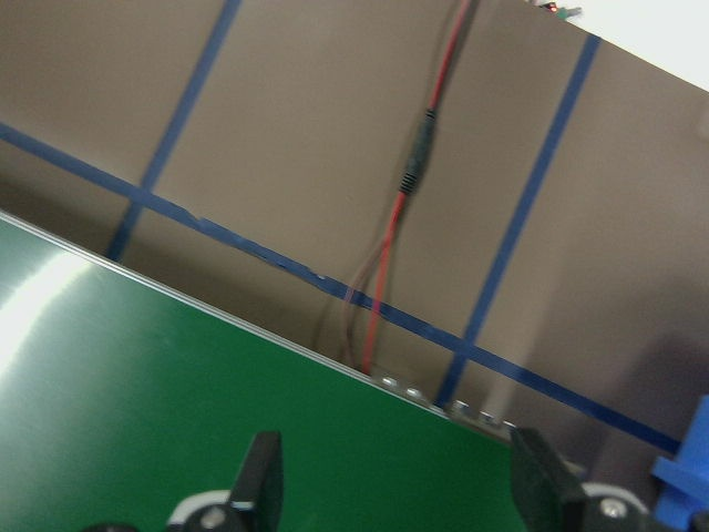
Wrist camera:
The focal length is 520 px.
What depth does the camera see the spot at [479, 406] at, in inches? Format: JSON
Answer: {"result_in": 13.6}
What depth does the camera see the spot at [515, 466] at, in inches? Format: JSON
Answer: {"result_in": 5.8}
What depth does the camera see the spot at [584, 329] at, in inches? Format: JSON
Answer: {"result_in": 13.8}
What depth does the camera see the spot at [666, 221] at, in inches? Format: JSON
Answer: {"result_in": 14.1}
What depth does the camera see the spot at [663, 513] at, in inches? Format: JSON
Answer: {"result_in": 13.2}
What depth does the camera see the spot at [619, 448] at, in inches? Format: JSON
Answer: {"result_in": 13.7}
